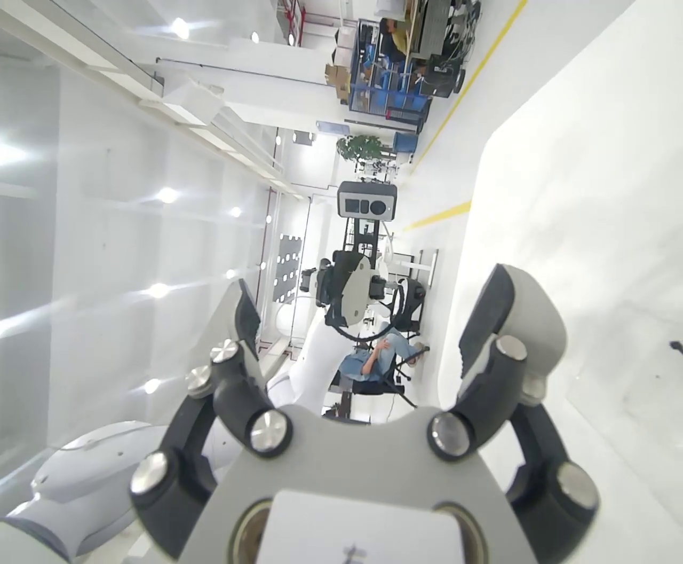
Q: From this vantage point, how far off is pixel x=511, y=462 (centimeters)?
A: About 27.9cm.
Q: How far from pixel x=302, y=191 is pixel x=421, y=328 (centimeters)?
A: About 576.5cm.
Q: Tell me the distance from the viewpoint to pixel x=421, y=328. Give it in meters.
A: About 2.973m.
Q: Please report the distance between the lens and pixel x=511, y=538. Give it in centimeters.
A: About 4.4cm.
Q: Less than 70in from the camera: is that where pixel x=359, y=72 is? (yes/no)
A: No.
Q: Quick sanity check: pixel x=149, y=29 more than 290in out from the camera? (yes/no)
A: No.
